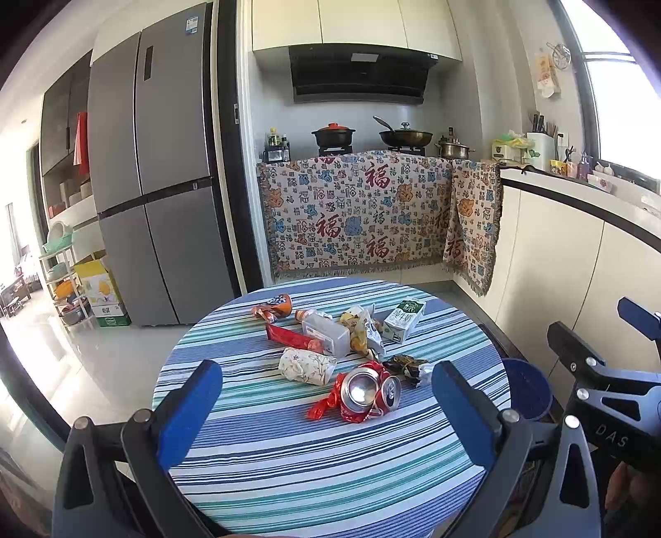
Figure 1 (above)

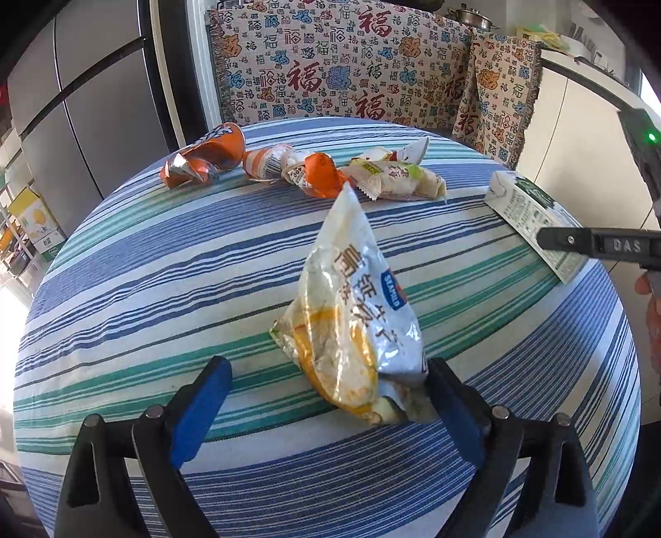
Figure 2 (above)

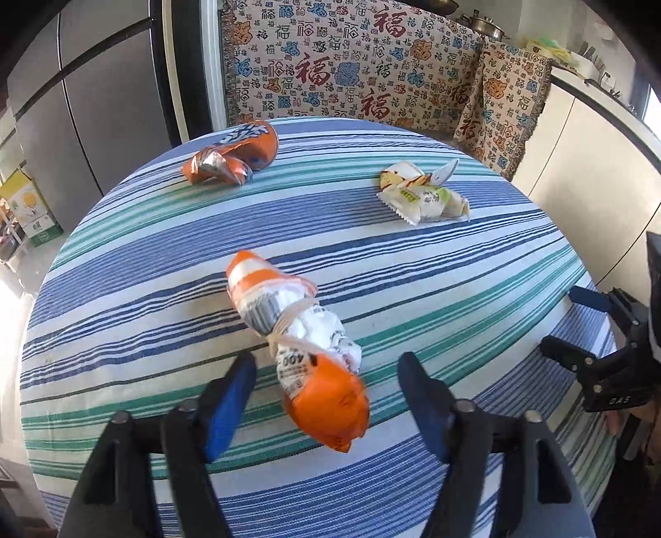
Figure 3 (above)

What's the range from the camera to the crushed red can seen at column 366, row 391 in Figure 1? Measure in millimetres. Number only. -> 312
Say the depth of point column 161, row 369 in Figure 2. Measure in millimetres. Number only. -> 109
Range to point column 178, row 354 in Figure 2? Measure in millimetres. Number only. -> 115
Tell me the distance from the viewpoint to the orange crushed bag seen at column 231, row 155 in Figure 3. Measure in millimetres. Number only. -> 171
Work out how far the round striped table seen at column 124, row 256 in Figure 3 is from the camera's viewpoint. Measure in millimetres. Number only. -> 161
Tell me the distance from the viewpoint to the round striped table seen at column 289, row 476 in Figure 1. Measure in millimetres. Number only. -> 237
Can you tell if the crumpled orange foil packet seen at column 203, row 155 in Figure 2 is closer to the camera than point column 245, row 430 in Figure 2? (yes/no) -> No.
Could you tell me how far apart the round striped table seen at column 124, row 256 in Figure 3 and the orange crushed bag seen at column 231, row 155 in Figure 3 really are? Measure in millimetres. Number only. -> 122
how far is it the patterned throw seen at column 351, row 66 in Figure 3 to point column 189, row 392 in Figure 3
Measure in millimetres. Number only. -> 949
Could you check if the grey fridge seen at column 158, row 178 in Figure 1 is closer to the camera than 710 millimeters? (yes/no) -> No.
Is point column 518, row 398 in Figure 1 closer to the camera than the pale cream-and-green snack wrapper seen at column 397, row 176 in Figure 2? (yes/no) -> No.
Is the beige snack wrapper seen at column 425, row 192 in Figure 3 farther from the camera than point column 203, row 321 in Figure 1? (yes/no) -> No.
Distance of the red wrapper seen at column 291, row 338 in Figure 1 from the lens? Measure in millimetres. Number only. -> 442
